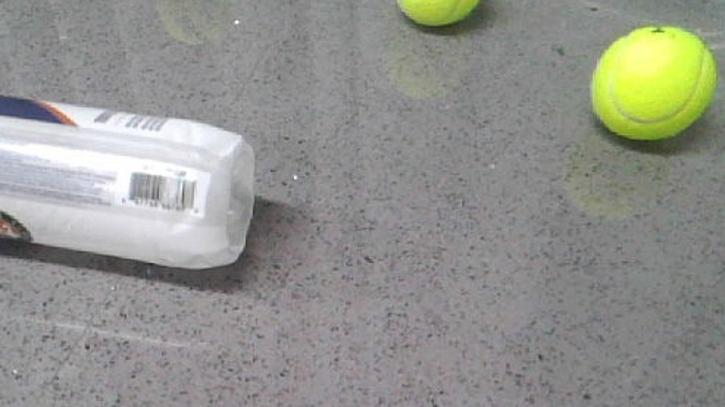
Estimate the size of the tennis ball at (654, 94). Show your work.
Real size ≈ 6.3 cm
Endpoints: (654, 27), (654, 138)
Size in pixels = 138 − 27 = 111 px
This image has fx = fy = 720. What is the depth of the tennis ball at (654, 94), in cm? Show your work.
Depth = focal length × real size / size in pixels = 720 × 6.3 / 111 = 40.9 cm
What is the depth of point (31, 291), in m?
0.375
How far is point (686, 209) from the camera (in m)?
0.413
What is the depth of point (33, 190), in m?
0.348
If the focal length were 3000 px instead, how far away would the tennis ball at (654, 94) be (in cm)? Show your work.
Depth = focal length × real size / size in pixels = 3000 × 6.3 / 111 = 170.3 cm
